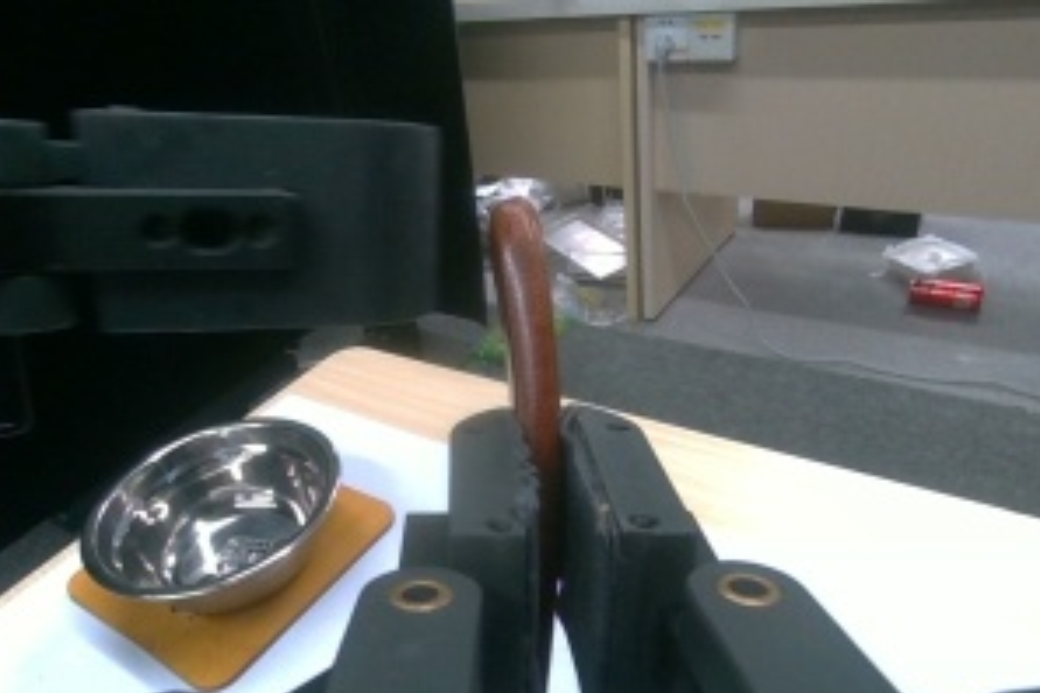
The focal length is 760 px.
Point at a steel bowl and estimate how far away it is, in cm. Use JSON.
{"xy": [197, 533], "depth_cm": 43.4}
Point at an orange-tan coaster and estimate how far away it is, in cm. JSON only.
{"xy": [208, 645], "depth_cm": 37.5}
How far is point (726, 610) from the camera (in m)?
0.063
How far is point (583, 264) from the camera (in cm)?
201.6
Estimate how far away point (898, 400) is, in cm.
147.8
